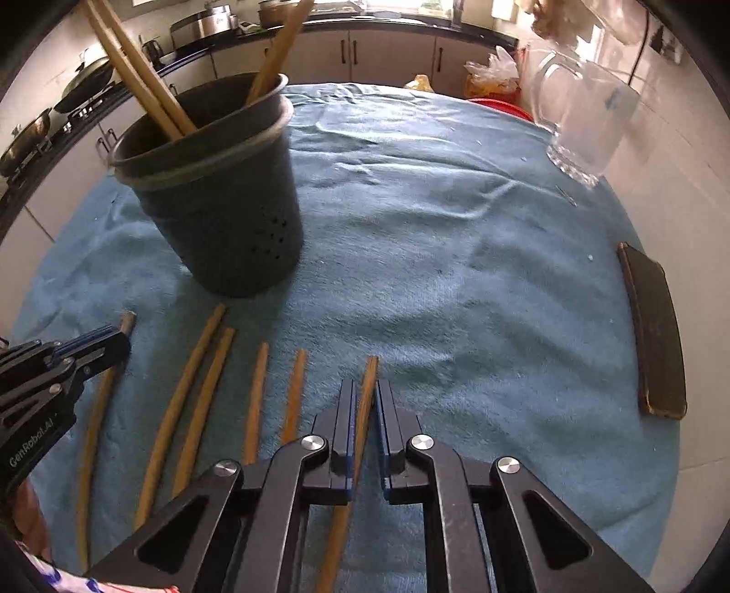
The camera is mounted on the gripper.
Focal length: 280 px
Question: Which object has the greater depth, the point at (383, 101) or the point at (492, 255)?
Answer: The point at (383, 101)

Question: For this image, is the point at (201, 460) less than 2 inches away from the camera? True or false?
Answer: False

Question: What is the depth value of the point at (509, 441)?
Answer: About 4.6 inches

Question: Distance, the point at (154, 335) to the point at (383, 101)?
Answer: About 13.9 inches

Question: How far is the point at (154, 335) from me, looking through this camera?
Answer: About 5.5 inches

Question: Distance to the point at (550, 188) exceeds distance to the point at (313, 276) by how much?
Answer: About 2.0 inches

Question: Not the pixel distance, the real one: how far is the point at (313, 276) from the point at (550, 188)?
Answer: About 9.6 inches

